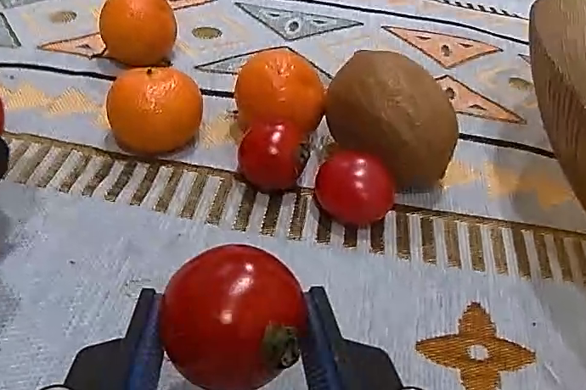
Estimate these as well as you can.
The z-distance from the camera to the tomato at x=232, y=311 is 4.0 inches.
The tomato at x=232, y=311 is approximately 1.3 inches in width.
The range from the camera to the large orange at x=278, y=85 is 8.6 inches.
